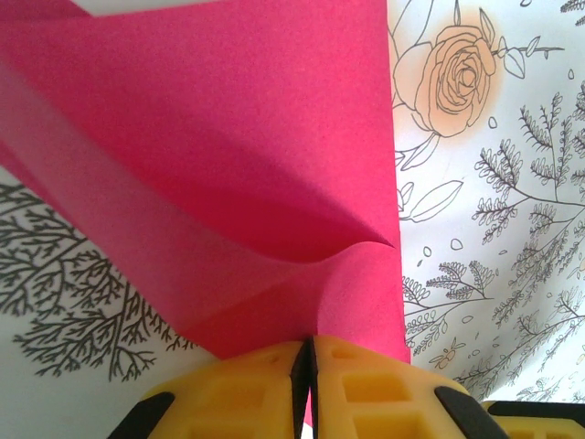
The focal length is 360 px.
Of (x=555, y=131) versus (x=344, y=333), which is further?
(x=555, y=131)

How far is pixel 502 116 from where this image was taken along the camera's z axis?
0.101 metres

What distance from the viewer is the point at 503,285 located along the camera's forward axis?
13.5 centimetres

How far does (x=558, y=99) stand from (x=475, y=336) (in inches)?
3.48

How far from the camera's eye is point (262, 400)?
61 mm

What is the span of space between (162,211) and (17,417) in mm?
44

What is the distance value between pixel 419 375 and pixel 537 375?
0.171 meters

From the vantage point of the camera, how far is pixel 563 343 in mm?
192

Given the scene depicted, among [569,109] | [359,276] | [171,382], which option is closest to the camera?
[171,382]

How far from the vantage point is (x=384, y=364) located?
72 mm

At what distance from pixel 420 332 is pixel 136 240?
9.5 cm

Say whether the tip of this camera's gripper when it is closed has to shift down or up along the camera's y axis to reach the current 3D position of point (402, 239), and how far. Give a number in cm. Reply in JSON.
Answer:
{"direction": "up", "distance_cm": 2.9}

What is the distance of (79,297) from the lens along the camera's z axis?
60 millimetres

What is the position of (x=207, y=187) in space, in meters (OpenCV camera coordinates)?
(-0.016, -0.006, 0.064)

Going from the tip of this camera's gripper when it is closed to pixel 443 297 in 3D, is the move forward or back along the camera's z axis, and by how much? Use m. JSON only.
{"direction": "forward", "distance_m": 0.023}

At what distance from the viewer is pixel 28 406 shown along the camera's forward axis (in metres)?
0.062

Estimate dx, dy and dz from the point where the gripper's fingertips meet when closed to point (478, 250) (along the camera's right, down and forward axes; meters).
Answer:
(0.059, -0.024, 0.024)

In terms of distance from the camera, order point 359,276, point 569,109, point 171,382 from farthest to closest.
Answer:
1. point 569,109
2. point 359,276
3. point 171,382

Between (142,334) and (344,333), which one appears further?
(344,333)

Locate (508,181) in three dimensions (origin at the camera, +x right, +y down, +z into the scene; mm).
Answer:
(68, -12, 113)

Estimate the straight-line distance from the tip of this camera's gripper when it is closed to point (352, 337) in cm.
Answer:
1.4

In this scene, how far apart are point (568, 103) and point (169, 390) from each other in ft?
0.463

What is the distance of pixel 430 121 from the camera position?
0.087 metres

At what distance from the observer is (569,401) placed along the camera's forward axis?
238 mm

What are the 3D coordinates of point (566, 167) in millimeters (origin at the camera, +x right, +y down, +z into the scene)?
(99, -19, 129)

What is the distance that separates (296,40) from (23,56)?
1.62 inches
